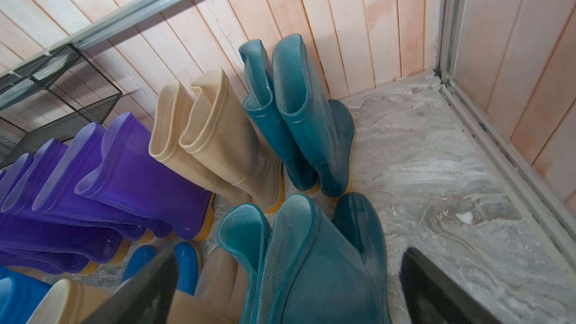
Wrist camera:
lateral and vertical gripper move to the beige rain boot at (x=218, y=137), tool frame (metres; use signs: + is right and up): -0.11, -0.08
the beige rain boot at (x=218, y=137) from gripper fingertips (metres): 0.27
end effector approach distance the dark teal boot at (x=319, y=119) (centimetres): 22
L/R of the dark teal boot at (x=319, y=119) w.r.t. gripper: right
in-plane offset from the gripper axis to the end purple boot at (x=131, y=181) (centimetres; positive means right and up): -26, -15
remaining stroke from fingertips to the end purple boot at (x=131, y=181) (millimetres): 240
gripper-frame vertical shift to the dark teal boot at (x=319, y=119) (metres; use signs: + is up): -0.04
